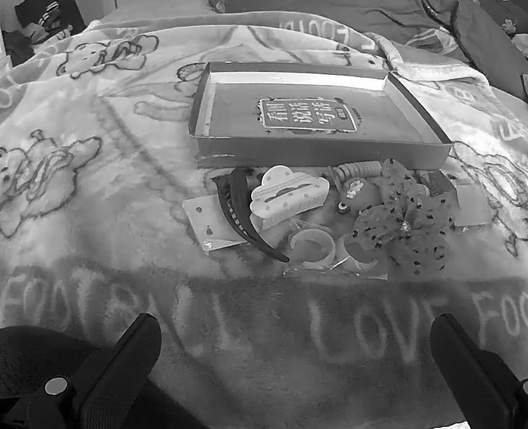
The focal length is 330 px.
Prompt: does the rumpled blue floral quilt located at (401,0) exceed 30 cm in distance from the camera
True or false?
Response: true

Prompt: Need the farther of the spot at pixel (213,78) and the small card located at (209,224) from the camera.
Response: the spot at pixel (213,78)

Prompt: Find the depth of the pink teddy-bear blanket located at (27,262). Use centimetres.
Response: ~24.5 cm

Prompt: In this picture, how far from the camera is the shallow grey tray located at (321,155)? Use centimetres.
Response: ~34.5 cm

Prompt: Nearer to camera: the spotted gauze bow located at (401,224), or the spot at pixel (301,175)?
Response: the spotted gauze bow located at (401,224)

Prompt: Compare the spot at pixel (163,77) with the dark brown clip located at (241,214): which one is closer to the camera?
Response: the dark brown clip located at (241,214)

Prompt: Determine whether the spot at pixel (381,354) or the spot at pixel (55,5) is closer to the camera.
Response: the spot at pixel (381,354)

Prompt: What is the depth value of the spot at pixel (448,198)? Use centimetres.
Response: ~25.8 cm

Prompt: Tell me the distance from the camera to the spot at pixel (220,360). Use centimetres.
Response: ~20.4 cm

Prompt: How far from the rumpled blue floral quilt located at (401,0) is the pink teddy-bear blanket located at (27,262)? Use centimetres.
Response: ~84.2 cm

